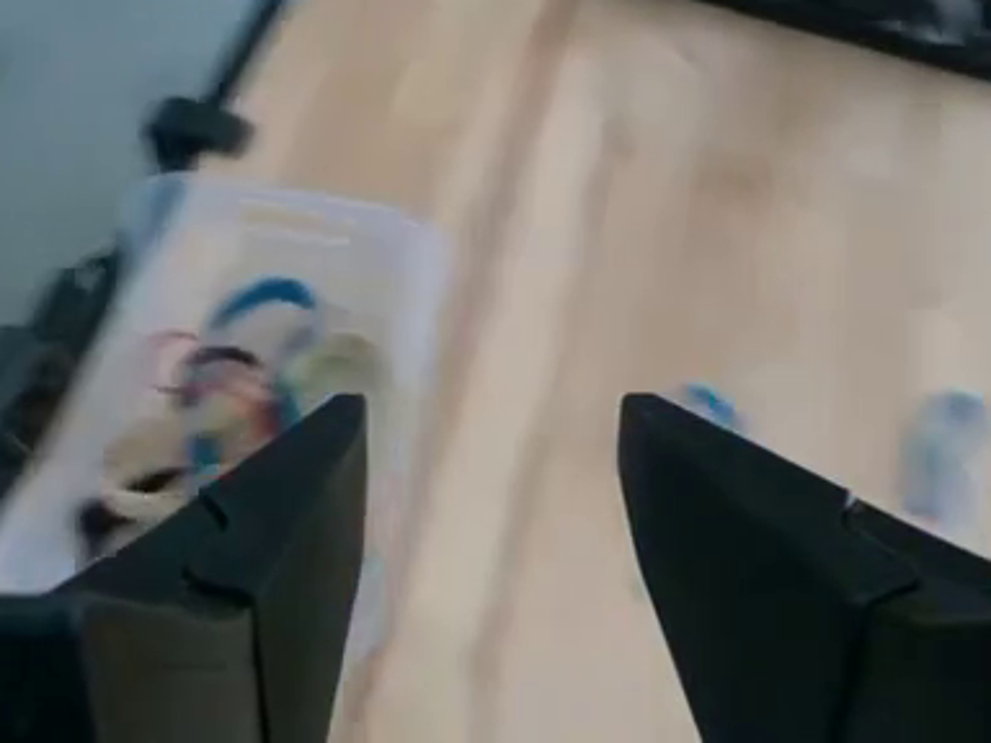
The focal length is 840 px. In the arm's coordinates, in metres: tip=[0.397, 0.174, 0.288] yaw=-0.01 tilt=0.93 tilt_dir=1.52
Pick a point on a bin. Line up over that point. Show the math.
Bin: pixel (256, 370)
Spot straight below the gripper: (398, 691)
Gap right in the image ≈ -0.073 m
Gap up in the image ≈ 0.144 m
Image right, in the arm's axes = (cos(yaw), sin(yaw)) = (cos(-0.01), sin(-0.01)) = (1.000, -0.010)
Image up, in the arm's axes = (-sin(yaw), cos(yaw)) = (0.010, 1.000)
Move = gap right * image right + gap up * image up = -0.073 * (1.000, -0.010) + 0.144 * (0.010, 1.000) = (-0.072, 0.145) m
Goal = tip + move = (0.397, 0.174) + (-0.072, 0.145) = (0.325, 0.319) m
Length of the move = sqrt((-0.072)^2 + 0.145^2) = 0.162 m
Lined up before moving (within 0.02 m)? 0.162 >= 0.02, so no
